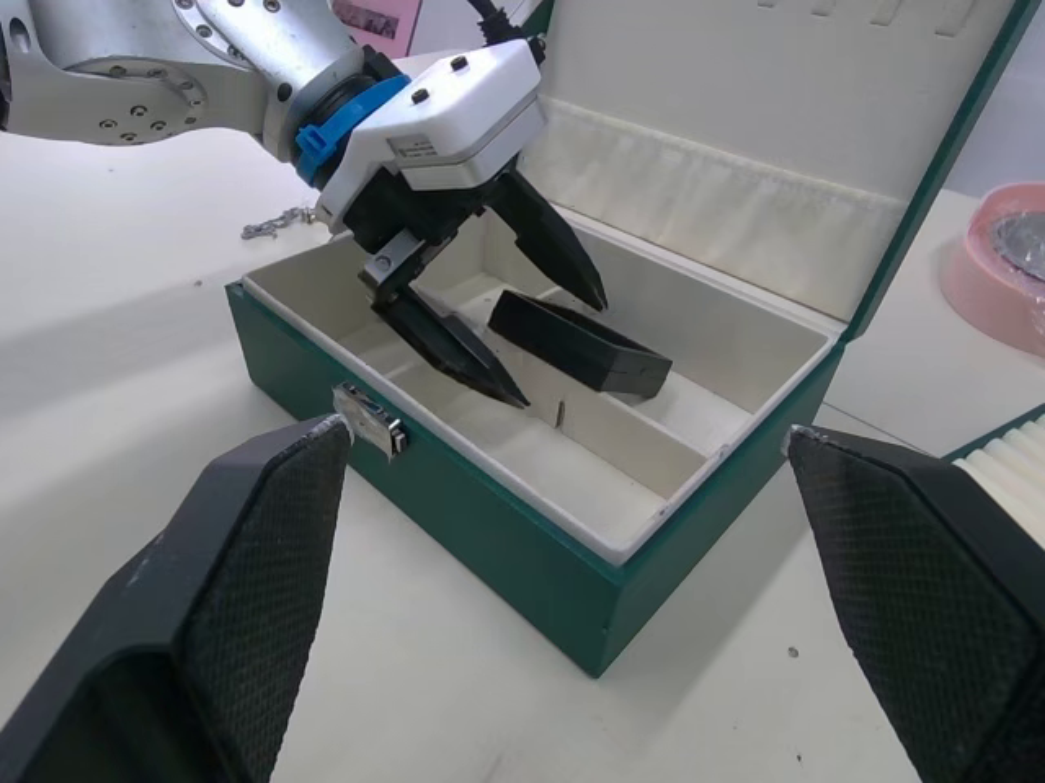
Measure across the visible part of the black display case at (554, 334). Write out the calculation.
Physical size ≈ 8.8 cm
Opposite edges: (497, 304), (659, 389)
Apparent size = √((659 - 497)² + (389 - 304)²) = 183 px
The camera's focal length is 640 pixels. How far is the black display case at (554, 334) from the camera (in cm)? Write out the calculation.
Depth = focal length × physical size / apparent size = 640 × 8.8 / 183 = 30.8 cm
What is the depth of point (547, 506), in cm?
19.8
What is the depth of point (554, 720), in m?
0.207
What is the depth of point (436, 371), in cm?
27.9
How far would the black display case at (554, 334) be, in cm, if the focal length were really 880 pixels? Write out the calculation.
Depth = focal length × physical size / apparent size = 880 × 8.8 / 183 = 42.3 cm
